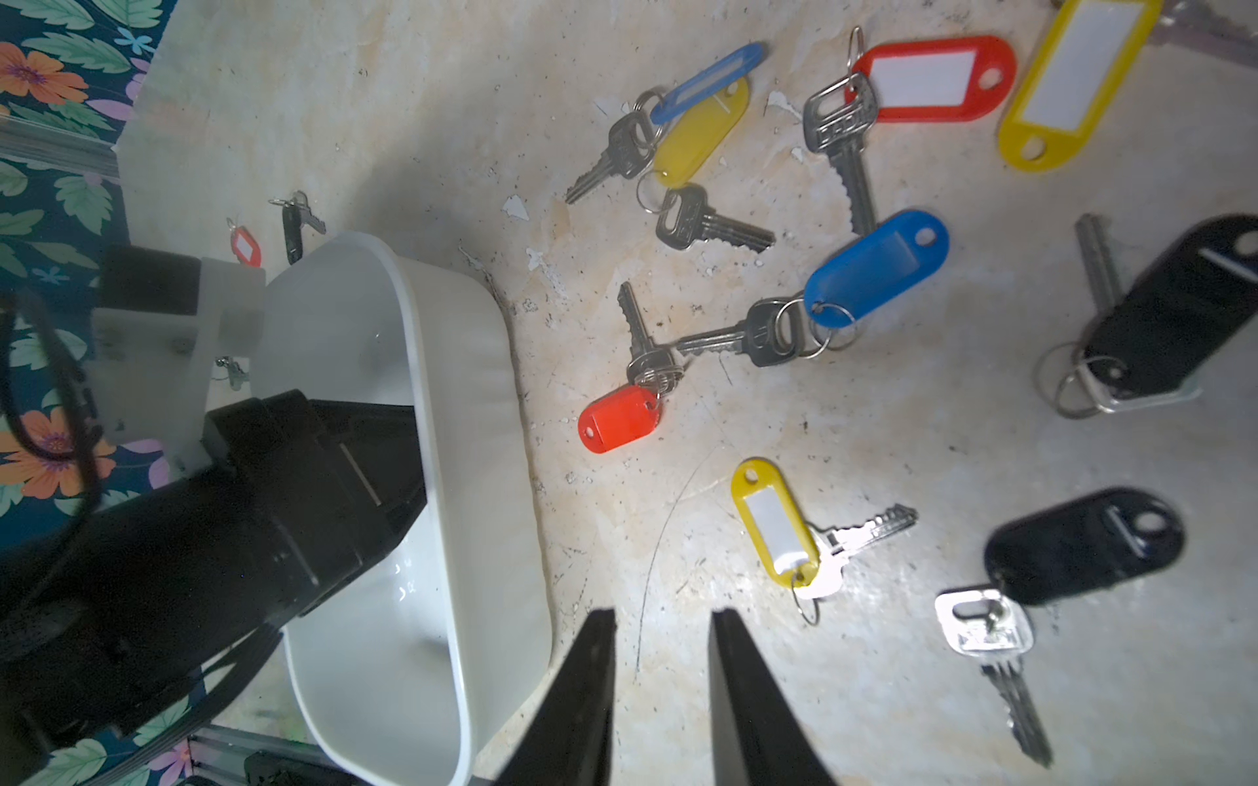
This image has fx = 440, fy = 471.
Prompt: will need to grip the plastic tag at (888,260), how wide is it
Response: around 21 millimetres

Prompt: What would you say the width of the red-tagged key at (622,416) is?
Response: around 23 millimetres

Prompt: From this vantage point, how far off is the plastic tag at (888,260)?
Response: around 148 millimetres

